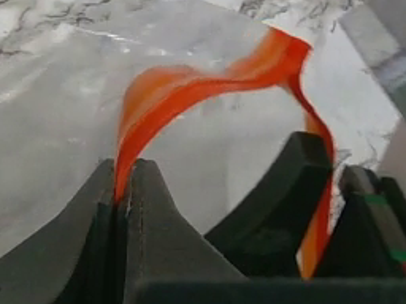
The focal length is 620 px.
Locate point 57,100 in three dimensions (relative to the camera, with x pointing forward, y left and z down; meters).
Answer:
(0.301, 0.072, -0.025)

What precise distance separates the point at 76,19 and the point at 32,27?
0.026 metres

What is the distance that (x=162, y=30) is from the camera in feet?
1.137

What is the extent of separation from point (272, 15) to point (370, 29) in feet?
0.830

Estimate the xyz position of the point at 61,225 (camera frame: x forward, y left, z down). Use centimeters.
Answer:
(10.0, 2.3, 1.2)

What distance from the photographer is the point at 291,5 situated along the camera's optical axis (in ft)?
1.368

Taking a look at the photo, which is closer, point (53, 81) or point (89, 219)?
point (89, 219)

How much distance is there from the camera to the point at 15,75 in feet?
0.944

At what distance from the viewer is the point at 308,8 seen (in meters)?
0.427

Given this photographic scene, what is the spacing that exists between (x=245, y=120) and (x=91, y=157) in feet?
0.329

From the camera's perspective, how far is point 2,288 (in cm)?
7.3

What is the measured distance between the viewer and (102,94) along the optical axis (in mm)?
317

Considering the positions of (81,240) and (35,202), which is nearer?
(81,240)

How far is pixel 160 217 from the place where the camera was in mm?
105

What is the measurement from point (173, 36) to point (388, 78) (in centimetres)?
22.1

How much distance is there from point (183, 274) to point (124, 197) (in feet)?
0.126

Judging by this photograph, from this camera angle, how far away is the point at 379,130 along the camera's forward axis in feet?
1.508

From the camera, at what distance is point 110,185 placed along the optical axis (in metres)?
0.122

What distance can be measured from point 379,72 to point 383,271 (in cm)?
5.2

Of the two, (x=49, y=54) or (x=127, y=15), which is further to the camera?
(x=127, y=15)

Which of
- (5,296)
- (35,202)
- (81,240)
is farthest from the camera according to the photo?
(35,202)

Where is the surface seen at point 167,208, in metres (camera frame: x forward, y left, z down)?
(0.110, 0.006, 0.010)

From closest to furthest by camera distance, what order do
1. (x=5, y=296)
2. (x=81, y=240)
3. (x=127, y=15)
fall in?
(x=5, y=296) < (x=81, y=240) < (x=127, y=15)
